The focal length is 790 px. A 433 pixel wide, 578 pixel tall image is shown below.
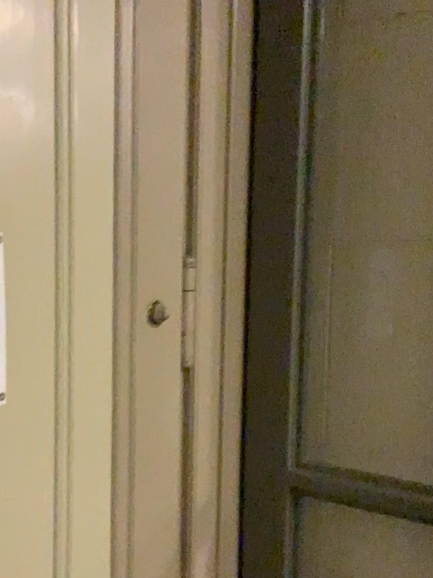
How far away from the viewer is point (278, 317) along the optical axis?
1.83 meters

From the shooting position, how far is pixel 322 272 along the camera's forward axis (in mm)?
1889

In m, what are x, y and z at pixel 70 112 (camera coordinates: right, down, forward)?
(-0.26, -0.31, 1.41)

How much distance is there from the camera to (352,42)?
1.92 meters

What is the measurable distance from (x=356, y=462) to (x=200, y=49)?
1044 mm

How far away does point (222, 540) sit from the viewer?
1.86 metres

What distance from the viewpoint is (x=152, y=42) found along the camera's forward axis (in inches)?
62.7

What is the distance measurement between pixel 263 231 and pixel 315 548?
2.71ft

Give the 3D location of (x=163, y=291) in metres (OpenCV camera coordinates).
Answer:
(-0.11, 0.00, 1.66)

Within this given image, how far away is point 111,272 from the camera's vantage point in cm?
150

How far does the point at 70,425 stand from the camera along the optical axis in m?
1.44

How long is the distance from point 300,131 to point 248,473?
80 cm

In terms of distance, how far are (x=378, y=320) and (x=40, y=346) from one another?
885mm

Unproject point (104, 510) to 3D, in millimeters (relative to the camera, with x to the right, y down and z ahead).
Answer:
(-222, 436, 1528)

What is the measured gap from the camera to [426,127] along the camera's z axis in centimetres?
185

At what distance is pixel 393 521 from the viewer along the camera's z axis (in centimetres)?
189
